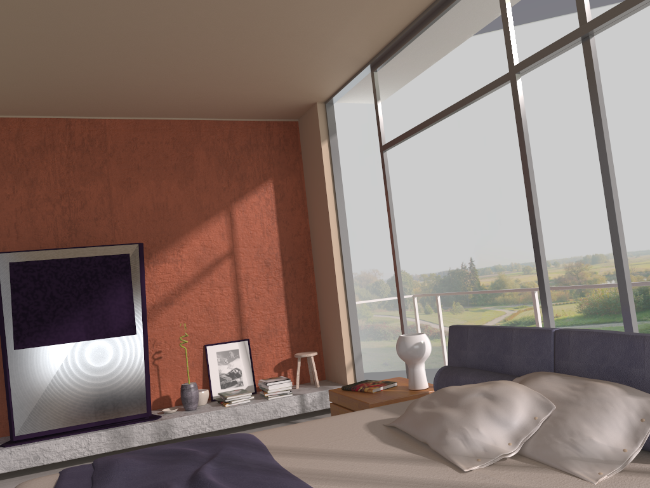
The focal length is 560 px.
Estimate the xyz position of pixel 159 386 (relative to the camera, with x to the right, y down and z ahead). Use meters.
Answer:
(-1.60, 1.38, 5.46)

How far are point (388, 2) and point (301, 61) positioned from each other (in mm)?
1058

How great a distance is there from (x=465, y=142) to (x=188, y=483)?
21299mm

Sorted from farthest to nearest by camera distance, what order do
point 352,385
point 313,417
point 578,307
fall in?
point 578,307 > point 313,417 > point 352,385

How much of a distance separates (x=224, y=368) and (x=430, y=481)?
4002mm

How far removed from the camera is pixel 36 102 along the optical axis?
16.3ft

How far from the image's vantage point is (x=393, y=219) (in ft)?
15.8

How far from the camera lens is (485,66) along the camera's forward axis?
21.8m

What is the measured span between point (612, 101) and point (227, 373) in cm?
1976

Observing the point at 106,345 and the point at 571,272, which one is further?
the point at 571,272

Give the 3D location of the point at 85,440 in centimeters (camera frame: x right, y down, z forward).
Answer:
(-198, 162, 465)

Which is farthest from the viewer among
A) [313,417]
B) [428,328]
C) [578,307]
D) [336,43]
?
[428,328]

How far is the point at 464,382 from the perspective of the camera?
2862 mm

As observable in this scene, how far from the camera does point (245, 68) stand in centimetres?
474

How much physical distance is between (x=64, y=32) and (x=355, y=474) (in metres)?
3.42

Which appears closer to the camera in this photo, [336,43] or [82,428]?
[336,43]

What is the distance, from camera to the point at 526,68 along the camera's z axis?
3212mm

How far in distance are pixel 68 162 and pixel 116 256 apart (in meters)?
1.10

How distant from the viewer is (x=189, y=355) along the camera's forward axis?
559 cm

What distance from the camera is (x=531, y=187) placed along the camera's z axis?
3.22 m

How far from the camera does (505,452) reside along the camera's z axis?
2.04m

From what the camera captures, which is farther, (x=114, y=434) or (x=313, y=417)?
(x=313, y=417)

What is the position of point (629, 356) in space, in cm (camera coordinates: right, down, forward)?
(119, 44, 221)
